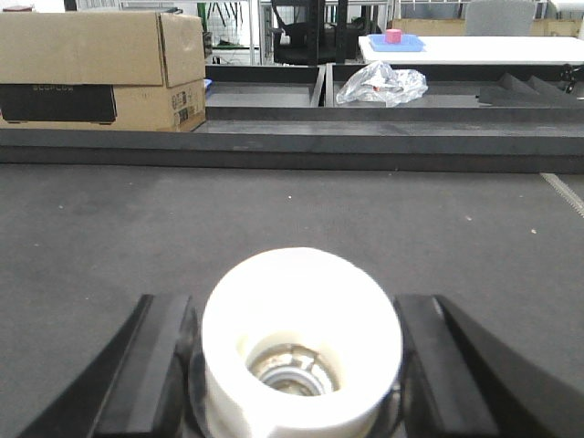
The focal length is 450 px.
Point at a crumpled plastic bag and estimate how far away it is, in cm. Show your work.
Location: (382, 82)
Endpoints: (345, 82), (427, 86)
Apparent span = sqrt((427 - 345)**2 + (86 - 82)**2) = 82 px
Actual span ~ 26.5 cm
Distance from the camera = focal length * actual span / apparent span = 450 * 26.5 / 82 = 145.4 cm
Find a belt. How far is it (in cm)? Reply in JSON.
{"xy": [138, 229], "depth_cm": 72.8}
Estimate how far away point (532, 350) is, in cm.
50.6
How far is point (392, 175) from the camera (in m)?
0.877
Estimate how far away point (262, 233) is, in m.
0.714
